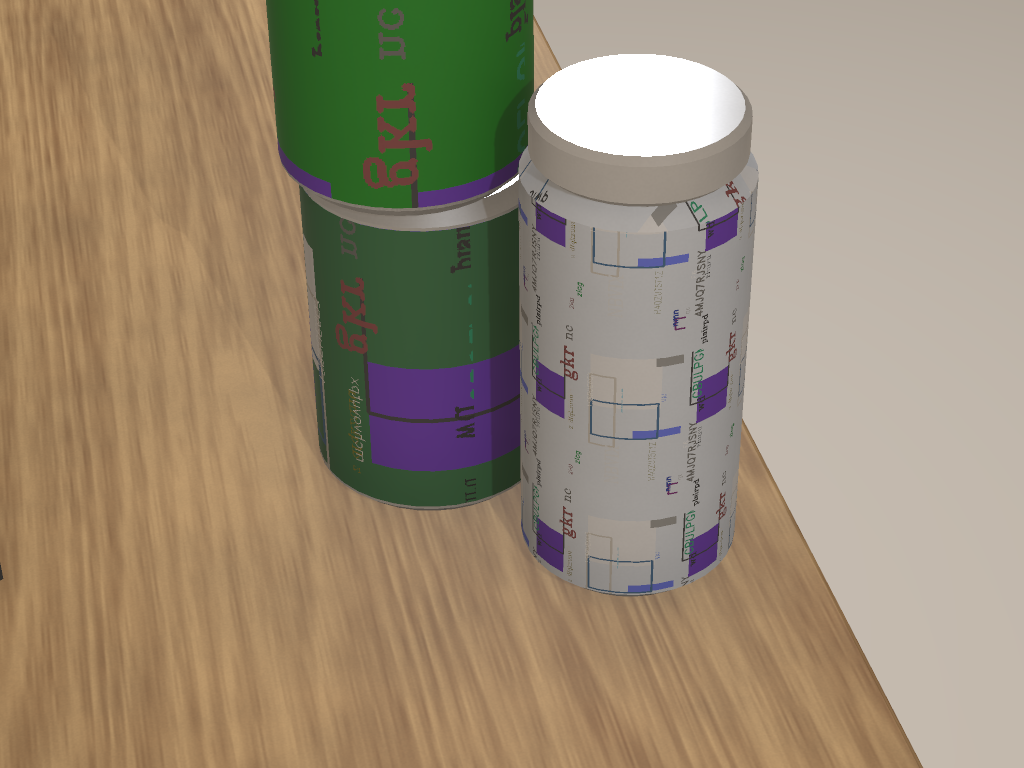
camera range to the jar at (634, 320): 23in
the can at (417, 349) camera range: 25in
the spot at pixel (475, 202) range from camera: 24in
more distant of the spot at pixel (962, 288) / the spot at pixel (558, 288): The spot at pixel (962, 288)
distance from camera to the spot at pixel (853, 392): 79in
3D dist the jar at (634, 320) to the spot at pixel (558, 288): 1in
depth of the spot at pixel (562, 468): 24in
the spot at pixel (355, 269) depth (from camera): 25in
